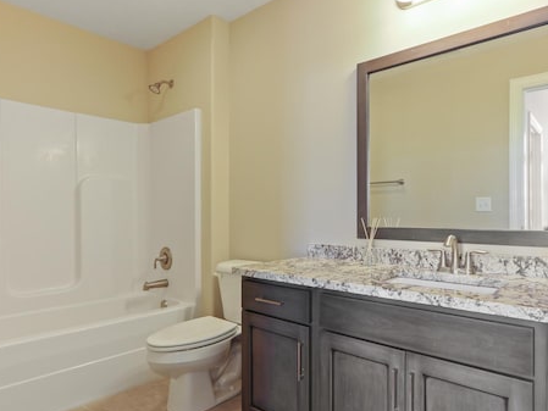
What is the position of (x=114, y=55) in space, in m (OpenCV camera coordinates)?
(-1.28, -1.21, 3.27)

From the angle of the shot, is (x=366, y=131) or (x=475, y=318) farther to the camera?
(x=366, y=131)

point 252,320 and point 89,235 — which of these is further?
point 89,235

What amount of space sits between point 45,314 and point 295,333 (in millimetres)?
2096

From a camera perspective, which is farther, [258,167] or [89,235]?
[89,235]

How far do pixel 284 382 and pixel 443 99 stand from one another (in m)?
1.46

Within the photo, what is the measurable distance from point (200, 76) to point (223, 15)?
0.45 m

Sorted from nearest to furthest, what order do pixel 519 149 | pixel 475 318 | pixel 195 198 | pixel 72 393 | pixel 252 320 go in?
1. pixel 475 318
2. pixel 519 149
3. pixel 252 320
4. pixel 72 393
5. pixel 195 198

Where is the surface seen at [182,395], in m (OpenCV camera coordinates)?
(-0.49, 1.04, 2.16)

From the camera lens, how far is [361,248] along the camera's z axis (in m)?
1.99

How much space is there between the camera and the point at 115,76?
10.8 feet

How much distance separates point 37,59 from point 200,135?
4.13 feet

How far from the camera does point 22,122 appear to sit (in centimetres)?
283

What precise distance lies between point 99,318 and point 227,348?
1314mm

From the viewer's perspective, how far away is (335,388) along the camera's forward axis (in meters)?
1.46

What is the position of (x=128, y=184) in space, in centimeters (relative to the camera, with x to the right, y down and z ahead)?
(-118, -17, 332)

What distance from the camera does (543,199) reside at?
1.43 meters

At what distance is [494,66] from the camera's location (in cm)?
158

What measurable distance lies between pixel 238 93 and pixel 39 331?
2136 millimetres

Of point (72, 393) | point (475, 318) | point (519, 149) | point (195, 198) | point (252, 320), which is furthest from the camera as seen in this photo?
point (195, 198)

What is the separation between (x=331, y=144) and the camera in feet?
7.13

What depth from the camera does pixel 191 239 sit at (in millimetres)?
2868

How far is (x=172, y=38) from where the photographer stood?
10.4ft
